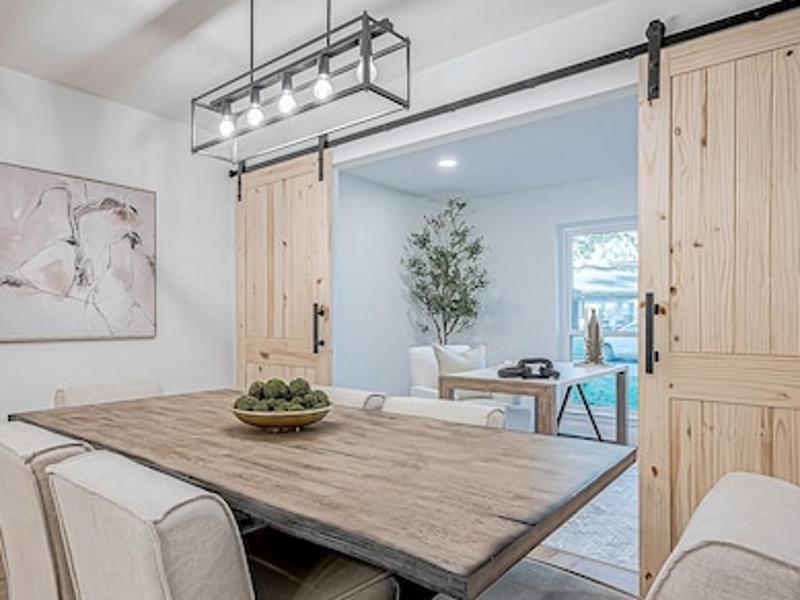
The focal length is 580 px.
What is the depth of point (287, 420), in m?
1.85
